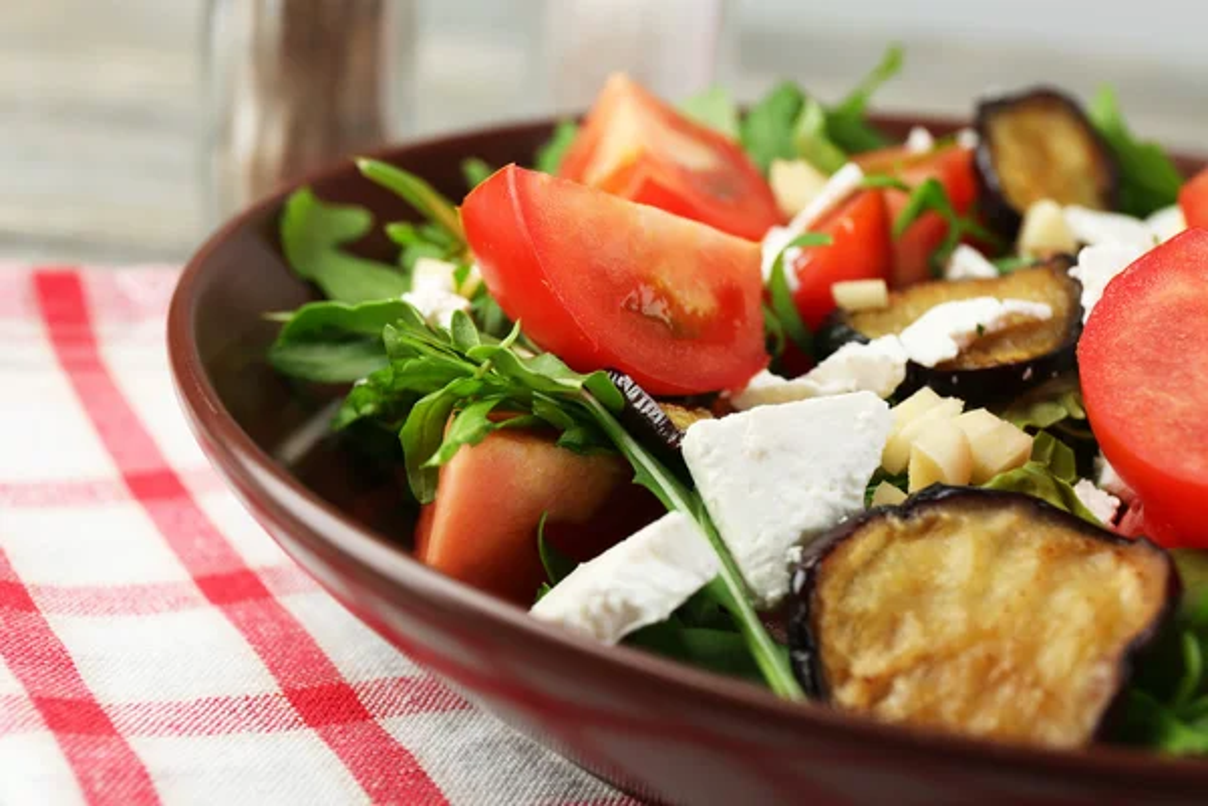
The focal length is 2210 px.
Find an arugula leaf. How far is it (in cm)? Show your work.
Pixel: (580, 432)
Opposite edges: (387, 327), (802, 694)
Size in pixels = √((802 - 387)² + (694 - 327)²) = 554 px
Real size ≈ 8.7 cm
Distance from the camera = focal length × real size / size in pixels = 2210 × 8.7 / 554 = 34.7 cm
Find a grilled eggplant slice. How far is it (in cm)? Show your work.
Pixel: (979, 615)
Opposite edges: (790, 615), (1168, 619)
Size in pixels = √((1168 - 790)² + (619 - 615)²) = 378 px
Real size ≈ 5.2 cm
Distance from the camera = focal length × real size / size in pixels = 2210 × 5.2 / 378 = 30.4 cm
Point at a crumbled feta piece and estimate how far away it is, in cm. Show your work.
Pixel: (786, 478)
Opposite edges: (721, 536), (874, 395)
Size in pixels = √((874 - 721)² + (536 - 395)²) = 208 px
Real size ≈ 3.1 cm
Distance from the camera = focal length × real size / size in pixels = 2210 × 3.1 / 208 = 32.9 cm
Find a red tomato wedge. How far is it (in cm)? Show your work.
Pixel: (619, 283)
Opposite edges: (462, 210), (764, 351)
Size in pixels = √((764 - 462)² + (351 - 210)²) = 333 px
Real size ≈ 5.4 cm
Distance from the camera = focal length × real size / size in pixels = 2210 × 5.4 / 333 = 35.8 cm
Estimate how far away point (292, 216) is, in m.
0.424
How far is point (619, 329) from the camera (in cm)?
35.6
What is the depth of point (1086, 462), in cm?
37.5
